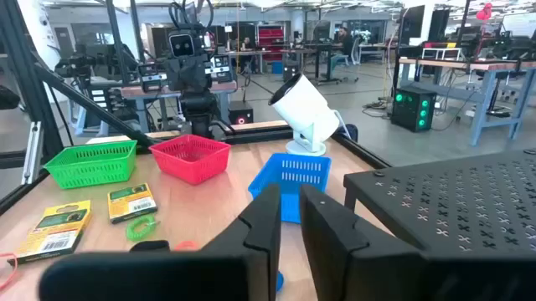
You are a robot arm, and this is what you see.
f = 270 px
Measured along the approach axis, the fingertips are short of the blue tray located at [291, 170] by 38.5 centimeters.
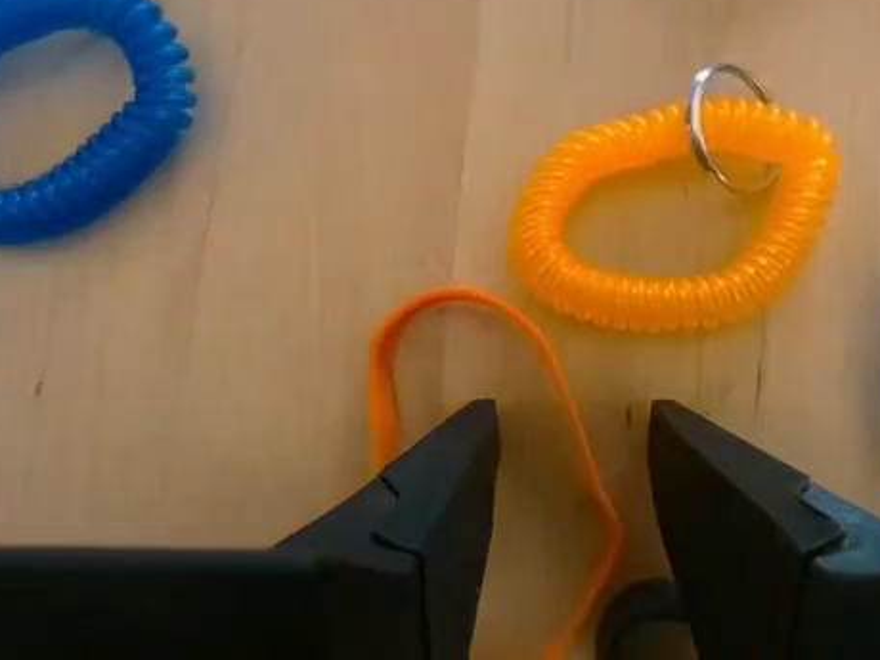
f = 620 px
Measured along the approach axis, the fingertips are short of the coil located at [29, 6] by 3.0 centimeters.
